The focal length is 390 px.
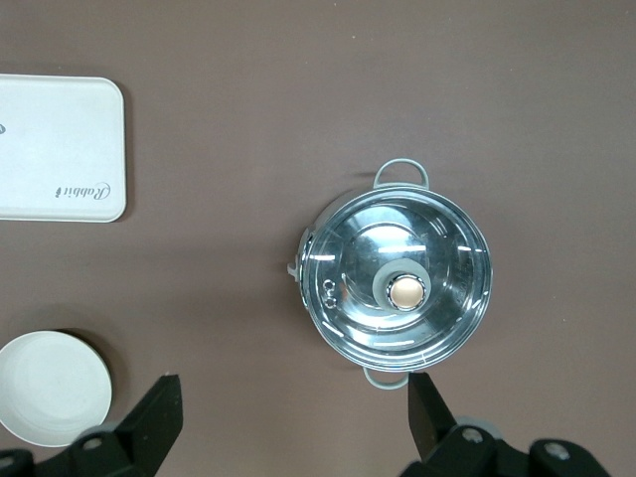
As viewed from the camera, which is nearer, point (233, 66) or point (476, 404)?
point (233, 66)

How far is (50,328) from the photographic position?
24.84 inches

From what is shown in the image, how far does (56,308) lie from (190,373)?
0.801 feet

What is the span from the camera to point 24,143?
59.1 cm

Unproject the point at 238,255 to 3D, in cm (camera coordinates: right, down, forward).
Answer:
(-13.1, 2.5, 61.9)

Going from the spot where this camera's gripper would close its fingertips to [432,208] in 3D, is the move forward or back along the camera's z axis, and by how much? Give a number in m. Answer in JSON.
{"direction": "forward", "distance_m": 0.335}

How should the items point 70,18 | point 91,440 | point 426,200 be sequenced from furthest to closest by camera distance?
1. point 70,18
2. point 426,200
3. point 91,440

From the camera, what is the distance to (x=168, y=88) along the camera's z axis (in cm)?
58.9

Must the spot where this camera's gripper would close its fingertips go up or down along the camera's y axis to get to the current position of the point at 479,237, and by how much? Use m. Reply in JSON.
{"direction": "up", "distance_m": 0.064}

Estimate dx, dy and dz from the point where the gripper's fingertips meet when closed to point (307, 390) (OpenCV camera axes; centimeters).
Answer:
(-1.1, 19.3, 48.2)

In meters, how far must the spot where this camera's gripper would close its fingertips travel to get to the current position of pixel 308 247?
0.355

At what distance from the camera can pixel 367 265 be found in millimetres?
589

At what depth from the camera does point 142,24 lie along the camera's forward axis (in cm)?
57.8

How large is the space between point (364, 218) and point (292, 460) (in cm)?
43.7

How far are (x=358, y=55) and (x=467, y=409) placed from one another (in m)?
0.608

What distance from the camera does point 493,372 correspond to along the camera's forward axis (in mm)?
643

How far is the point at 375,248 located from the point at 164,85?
41.0cm

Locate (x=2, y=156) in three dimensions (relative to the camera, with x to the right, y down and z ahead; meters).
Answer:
(-0.495, -0.130, 0.593)

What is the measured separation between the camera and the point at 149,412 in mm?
121

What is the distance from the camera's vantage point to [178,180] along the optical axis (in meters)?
0.605

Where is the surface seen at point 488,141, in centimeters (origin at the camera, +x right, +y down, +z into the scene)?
(26.4, -15.5, 60.1)

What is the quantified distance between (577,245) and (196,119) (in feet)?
2.109

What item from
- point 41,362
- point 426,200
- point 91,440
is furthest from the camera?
point 41,362

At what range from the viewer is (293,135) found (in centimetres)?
59.9

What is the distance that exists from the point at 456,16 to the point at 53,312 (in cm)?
79.6

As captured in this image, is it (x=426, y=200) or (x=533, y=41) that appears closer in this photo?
(x=426, y=200)

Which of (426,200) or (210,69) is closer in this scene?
(426,200)
